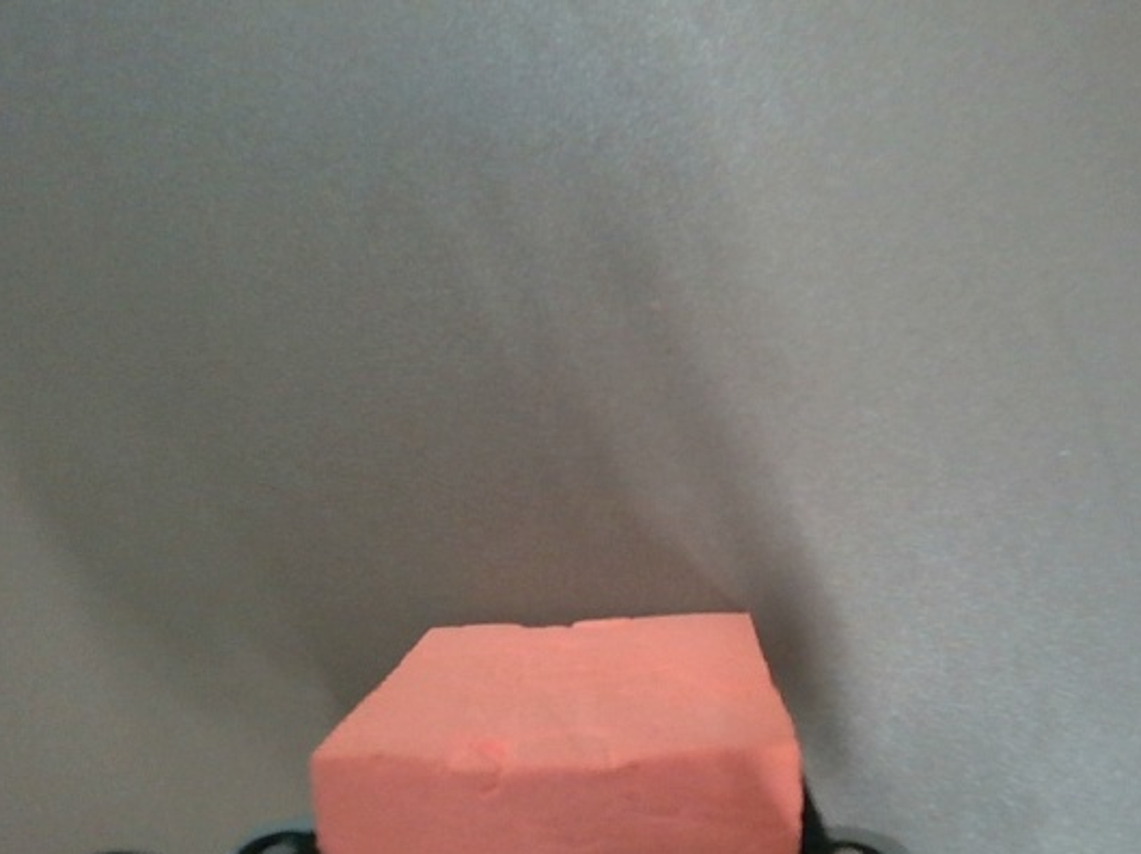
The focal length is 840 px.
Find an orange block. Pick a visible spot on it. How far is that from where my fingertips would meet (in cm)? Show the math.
Where the fingertips would meet: at (588, 808), depth ≈ 16.4 cm
Orange block: at (559, 807), depth ≈ 10.5 cm
Ahead = object depth - fingertip depth = 10.5 - 16.4 = -5.9 cm
Right of the fingertips ≈ 0.0 cm
Down from the fingertips ≈ -2.2 cm
Total distance = √(ahead² + right² + down²) = √((-5.9)² + 0.0² + (-2.2)²) = 6.3 cm
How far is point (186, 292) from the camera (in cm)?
16.4
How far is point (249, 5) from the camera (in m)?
0.158
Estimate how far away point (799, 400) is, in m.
0.156
